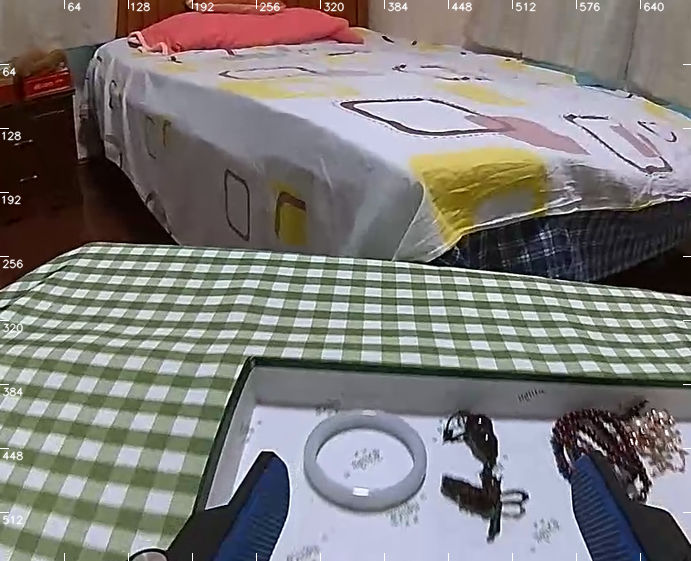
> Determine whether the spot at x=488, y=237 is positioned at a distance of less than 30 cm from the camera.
No.
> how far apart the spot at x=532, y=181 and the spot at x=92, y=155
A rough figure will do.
Approximately 219 cm.
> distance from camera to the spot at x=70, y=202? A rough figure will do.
Approximately 192 cm.
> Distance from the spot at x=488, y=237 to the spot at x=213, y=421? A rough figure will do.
Approximately 41 cm.
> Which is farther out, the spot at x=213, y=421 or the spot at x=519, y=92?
The spot at x=519, y=92.
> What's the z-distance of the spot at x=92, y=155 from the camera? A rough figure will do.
Approximately 219 cm.
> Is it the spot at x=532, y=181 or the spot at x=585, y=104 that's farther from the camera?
The spot at x=585, y=104.
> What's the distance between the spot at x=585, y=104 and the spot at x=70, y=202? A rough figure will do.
Approximately 190 cm.
